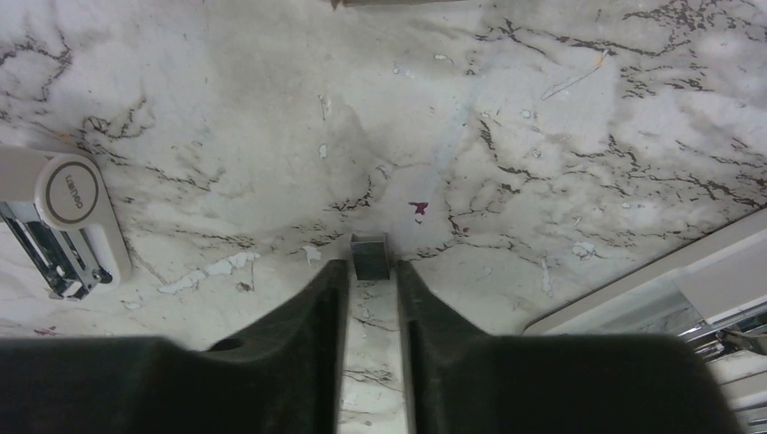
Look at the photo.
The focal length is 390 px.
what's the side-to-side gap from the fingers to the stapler My estimate is 0.101 m to the left.
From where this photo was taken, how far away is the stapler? Close to 0.125 m.
